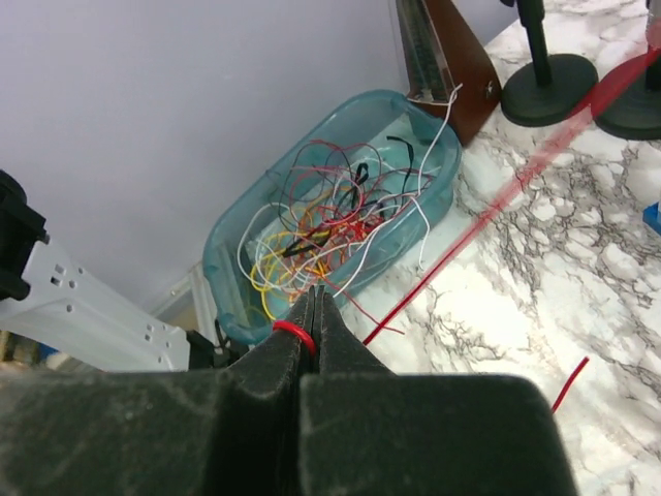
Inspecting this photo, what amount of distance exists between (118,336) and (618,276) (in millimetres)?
455

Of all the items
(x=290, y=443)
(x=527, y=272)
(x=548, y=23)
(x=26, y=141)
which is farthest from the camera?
(x=548, y=23)

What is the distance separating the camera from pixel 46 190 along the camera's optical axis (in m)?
0.55

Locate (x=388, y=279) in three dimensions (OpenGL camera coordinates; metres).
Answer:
(0.069, -0.036, -0.506)

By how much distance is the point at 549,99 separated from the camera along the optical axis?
1.597 ft

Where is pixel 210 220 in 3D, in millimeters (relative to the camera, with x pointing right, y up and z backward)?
(-208, 50, -685)

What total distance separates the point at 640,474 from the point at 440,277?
0.24 m

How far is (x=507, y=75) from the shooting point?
560 millimetres

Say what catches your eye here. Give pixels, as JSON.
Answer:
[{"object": "red cable", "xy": [304, 336]}]

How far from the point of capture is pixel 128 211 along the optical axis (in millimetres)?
619

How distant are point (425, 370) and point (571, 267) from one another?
18.0cm

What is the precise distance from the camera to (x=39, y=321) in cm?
30.2

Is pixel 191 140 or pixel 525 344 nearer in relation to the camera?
pixel 525 344

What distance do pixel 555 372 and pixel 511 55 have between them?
17.66 inches

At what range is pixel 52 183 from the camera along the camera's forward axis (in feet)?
1.80

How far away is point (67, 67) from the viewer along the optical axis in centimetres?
47.1

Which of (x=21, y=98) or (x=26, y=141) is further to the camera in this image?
(x=26, y=141)

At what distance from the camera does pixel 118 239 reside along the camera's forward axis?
64.3cm
